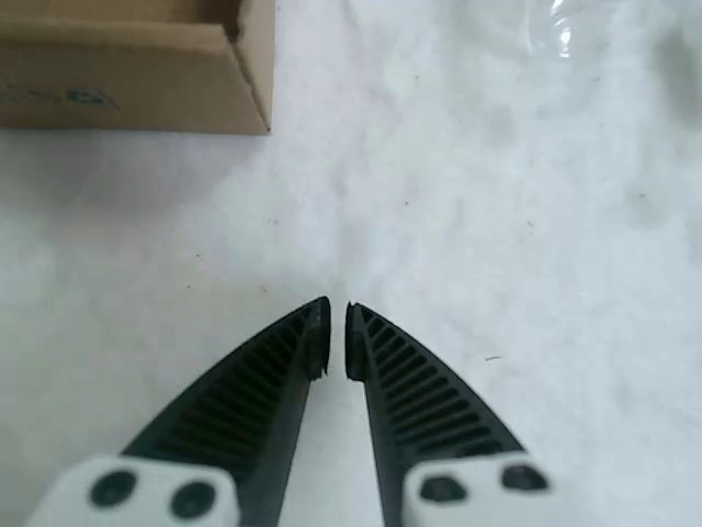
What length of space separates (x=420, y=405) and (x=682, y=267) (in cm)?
11.4

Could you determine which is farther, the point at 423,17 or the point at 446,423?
the point at 423,17

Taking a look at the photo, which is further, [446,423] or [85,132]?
[85,132]

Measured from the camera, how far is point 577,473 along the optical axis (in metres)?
0.152

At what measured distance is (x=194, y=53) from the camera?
0.094 m

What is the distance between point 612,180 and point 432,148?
2.32 inches

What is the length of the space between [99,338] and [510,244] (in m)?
0.127

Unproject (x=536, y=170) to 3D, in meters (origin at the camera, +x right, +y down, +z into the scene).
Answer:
(0.056, -0.030, 0.158)

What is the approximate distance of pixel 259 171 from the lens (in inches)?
5.96

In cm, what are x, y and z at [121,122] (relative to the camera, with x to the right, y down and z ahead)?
(-6.7, -3.9, 13.9)

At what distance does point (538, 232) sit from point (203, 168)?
0.106 metres

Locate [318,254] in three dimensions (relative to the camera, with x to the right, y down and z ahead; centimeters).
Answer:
(-1.3, -0.3, 15.1)

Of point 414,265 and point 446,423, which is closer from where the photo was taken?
point 446,423

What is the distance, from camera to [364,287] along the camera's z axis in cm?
15.1

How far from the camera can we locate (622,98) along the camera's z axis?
6.35 inches

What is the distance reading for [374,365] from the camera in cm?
11.0

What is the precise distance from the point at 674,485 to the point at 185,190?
0.176 meters

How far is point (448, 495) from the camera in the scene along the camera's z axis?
75 millimetres

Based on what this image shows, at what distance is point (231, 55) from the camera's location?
97 millimetres

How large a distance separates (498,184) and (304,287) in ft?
0.227

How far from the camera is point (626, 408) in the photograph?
15.5 cm
